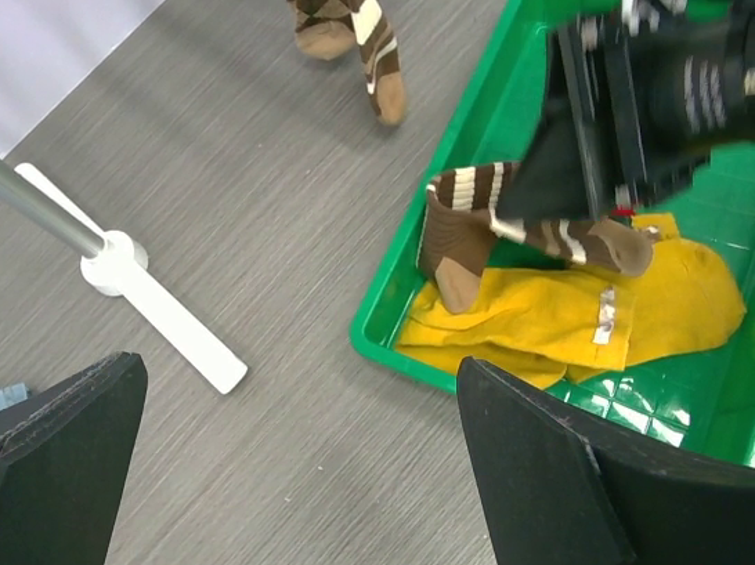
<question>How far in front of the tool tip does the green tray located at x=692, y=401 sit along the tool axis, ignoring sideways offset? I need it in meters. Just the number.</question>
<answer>0.093</answer>
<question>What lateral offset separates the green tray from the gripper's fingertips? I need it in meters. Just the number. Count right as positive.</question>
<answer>+0.255</answer>
